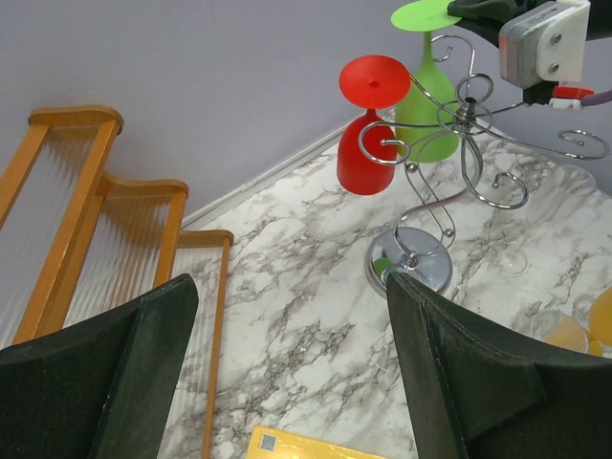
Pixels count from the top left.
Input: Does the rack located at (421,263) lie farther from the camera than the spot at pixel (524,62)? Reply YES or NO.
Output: YES
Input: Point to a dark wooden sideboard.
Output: I can't answer that: there isn't a dark wooden sideboard in the photo.
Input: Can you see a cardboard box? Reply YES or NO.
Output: NO
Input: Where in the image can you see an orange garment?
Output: There isn't an orange garment in this view.
